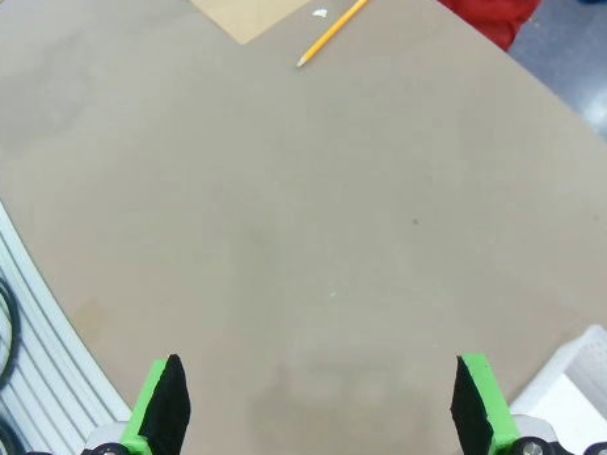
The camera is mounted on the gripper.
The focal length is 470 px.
Prompt: what depth is the point at (371, 450) at
Response: Approximately 16.2 inches.

Prompt: Of the point at (143, 78) and the point at (602, 11), is the latter farther from the camera? Write 1 for yes and 0 for no.
Response: 1

Prompt: Between the point at (203, 198) and the point at (41, 282), which is further from where the shot was taken?
Response: The point at (41, 282).

Prompt: Can you estimate how far the point at (143, 78) is from the point at (41, 282)?
Response: Approximately 13.2 inches.

Prompt: Estimate the distance between the camera and the point at (264, 424).
Response: Approximately 16.7 inches.

Prompt: Find the distance between the point at (527, 335) and the camera.
Response: Approximately 17.0 inches.

Prompt: What's the 3D distance the point at (264, 424) to the point at (602, 11)?
Response: Approximately 84.8 inches.

